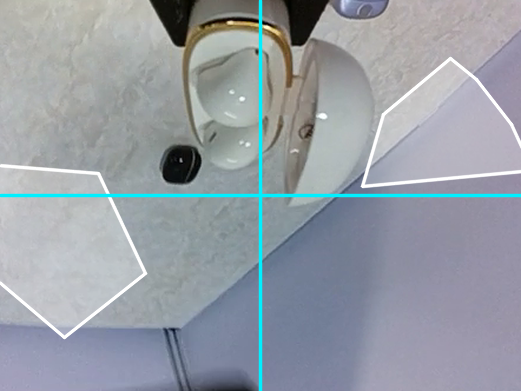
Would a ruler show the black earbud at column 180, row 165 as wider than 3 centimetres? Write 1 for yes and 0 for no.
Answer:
1
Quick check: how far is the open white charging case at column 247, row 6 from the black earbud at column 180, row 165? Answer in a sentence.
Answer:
distance from the open white charging case at column 247, row 6 to the black earbud at column 180, row 165 is roughly 42.0 centimetres
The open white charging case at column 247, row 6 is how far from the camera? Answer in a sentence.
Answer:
Looking through the camera, the open white charging case at column 247, row 6 is about 6.8 centimetres away.
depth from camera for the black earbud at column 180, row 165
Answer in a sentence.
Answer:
Looking through the camera, the black earbud at column 180, row 165 is about 48.0 centimetres away.
